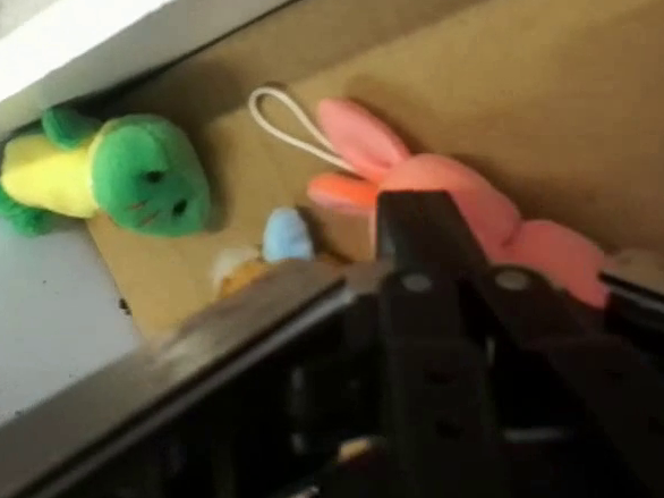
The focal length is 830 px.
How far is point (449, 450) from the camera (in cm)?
8.0
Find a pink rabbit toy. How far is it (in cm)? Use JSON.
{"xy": [539, 245], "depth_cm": 18.4}
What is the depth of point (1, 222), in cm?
27.5
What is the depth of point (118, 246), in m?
0.293
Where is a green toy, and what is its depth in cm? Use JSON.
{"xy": [82, 169], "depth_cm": 24.3}
